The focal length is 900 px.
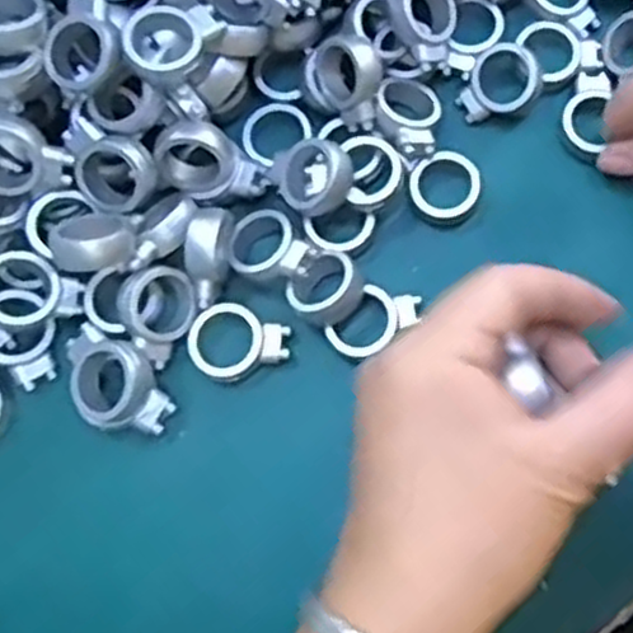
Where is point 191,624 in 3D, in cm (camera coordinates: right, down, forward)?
(-3.9, 9.9, 31.8)

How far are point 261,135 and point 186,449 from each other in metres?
0.115

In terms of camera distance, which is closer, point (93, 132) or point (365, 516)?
point (365, 516)

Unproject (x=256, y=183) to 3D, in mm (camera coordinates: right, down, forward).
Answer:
(-21, -49, 327)

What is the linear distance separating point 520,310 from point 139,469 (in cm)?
14.5

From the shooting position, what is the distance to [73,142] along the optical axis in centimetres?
31.6

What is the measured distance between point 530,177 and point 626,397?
0.110 m

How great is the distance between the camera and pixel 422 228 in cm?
32.7

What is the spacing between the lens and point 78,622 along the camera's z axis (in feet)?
1.063

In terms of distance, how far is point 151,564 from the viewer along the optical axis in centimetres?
32.3

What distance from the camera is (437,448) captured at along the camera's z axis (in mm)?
241

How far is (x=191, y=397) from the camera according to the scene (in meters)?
0.326

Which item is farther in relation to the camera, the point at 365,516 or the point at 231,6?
the point at 231,6

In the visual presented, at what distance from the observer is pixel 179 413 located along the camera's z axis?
0.326 m

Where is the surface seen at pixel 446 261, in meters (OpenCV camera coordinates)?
(0.048, -0.020, 0.324)

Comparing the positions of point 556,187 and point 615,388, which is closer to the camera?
point 615,388

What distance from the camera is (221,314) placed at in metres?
0.325

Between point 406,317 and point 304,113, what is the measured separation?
8.7 centimetres

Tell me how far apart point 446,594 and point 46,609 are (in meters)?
0.153

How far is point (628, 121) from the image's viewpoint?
11.46 inches

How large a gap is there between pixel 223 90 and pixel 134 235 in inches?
2.37
